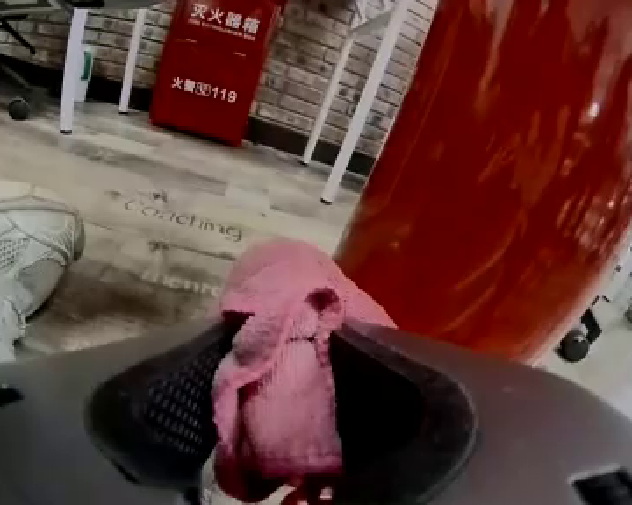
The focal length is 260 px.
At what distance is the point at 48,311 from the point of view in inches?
7.43

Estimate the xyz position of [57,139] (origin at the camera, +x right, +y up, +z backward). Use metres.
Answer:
(-0.599, 0.228, -0.408)

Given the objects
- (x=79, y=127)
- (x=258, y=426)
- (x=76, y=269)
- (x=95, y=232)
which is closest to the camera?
(x=258, y=426)

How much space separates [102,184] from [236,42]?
1.980 ft

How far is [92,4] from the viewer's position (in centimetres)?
8.5

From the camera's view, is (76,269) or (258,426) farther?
(76,269)

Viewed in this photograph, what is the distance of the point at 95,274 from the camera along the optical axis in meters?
0.249

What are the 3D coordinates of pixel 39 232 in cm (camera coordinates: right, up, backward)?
(-20.0, 0.2, -13.7)

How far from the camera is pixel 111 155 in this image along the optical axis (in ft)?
1.518

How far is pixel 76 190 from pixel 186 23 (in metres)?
0.642

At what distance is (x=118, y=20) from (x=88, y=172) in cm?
82.8

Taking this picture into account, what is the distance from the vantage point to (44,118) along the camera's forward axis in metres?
0.455

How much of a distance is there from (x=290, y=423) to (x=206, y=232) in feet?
1.197

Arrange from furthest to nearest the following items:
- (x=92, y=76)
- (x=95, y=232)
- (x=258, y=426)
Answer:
(x=92, y=76) > (x=95, y=232) > (x=258, y=426)

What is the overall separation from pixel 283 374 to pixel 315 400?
16mm

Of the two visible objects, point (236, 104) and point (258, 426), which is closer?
point (258, 426)

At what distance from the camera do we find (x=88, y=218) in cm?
30.3

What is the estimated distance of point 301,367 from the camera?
9.4 cm

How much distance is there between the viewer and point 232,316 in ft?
0.319

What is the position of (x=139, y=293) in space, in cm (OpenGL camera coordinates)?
(-19.2, -5.4, -26.4)

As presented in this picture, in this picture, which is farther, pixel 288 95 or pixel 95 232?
pixel 288 95

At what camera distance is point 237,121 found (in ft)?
2.547

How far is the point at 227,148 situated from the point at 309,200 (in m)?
0.373
